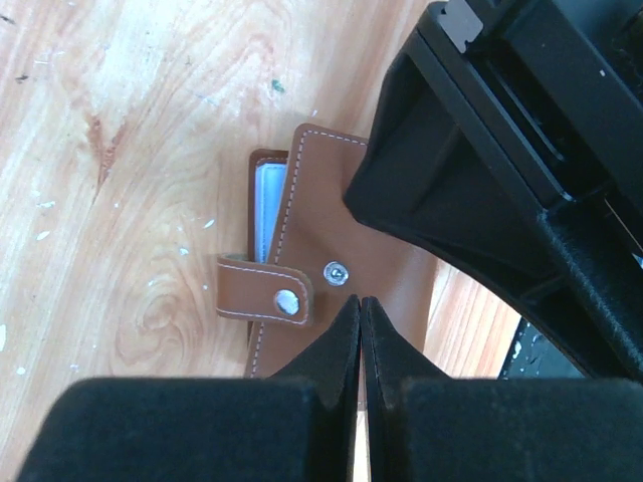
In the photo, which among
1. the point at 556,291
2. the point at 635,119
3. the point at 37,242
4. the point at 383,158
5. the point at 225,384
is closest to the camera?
the point at 225,384

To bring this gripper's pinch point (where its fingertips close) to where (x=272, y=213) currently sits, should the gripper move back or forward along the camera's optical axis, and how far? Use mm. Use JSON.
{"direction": "forward", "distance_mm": 18}

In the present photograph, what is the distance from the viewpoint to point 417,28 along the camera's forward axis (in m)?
0.088

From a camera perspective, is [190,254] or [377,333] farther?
[190,254]

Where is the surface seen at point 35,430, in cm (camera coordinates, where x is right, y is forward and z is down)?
(-10.3, 16.6, 6.8)

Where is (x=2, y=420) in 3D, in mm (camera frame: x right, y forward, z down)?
(-112, 163, 63)

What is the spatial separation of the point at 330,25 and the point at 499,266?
0.398ft

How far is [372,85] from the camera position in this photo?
0.181m

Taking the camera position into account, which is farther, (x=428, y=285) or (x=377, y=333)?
(x=428, y=285)

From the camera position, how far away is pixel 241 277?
16.1 cm

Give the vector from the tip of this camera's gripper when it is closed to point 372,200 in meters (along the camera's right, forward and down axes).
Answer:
(0.003, -0.003, -0.034)

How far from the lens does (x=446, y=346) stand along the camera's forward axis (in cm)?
20.7

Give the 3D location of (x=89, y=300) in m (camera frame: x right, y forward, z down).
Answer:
(-0.083, 0.165, 0.022)

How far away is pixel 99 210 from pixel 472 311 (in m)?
0.166

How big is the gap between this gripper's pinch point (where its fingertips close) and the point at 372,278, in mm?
19

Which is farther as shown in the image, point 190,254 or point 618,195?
point 190,254

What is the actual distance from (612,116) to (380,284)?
110 mm

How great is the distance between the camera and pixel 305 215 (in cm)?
16.2

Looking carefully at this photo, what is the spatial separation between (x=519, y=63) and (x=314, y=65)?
0.350 feet

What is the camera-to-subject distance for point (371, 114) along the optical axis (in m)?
0.182

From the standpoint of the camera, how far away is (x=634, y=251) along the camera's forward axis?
79 millimetres

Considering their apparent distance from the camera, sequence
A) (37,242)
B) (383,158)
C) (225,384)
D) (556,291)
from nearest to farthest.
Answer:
(225,384), (556,291), (383,158), (37,242)

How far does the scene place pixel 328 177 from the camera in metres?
0.161

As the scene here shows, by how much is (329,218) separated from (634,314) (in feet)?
0.348

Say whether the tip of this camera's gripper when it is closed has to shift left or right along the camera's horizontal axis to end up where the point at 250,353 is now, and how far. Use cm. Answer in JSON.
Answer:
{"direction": "left", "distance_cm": 4.2}

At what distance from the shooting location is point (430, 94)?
0.106 meters

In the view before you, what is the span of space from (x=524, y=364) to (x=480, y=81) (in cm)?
18.8
